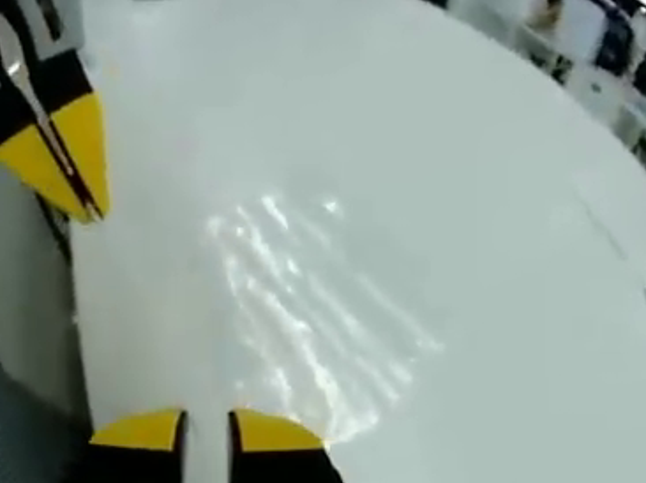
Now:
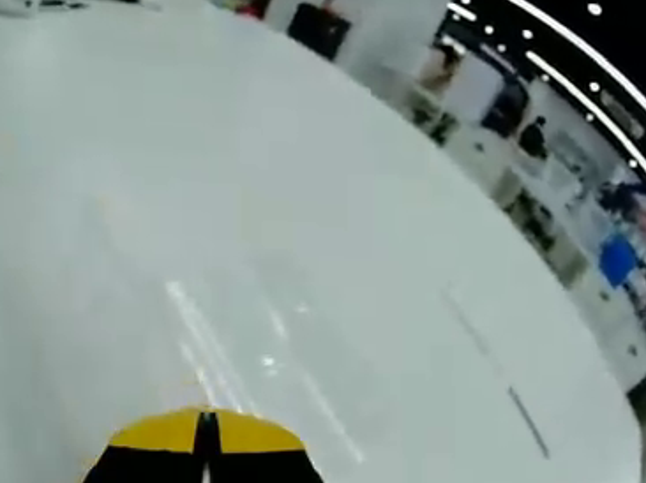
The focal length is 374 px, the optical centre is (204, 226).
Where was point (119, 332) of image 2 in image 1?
[375, 221]
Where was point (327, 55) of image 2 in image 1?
[441, 5]
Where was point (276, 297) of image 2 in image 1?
[472, 198]
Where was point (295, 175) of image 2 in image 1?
[457, 110]
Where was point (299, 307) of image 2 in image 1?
[489, 206]
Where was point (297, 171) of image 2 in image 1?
[457, 107]
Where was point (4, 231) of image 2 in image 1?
[259, 156]
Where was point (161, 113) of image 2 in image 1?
[338, 65]
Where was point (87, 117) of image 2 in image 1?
[282, 71]
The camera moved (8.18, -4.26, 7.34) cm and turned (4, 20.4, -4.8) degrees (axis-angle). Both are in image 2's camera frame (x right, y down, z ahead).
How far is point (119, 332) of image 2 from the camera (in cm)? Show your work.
Same point in image 1: (375, 221)
Lens distortion: too large to triangulate
Estimated depth ~ 21.8 cm
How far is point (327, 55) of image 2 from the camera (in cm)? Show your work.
Same point in image 1: (441, 5)
Lens distortion: too large to triangulate
Estimated depth ~ 228.2 cm
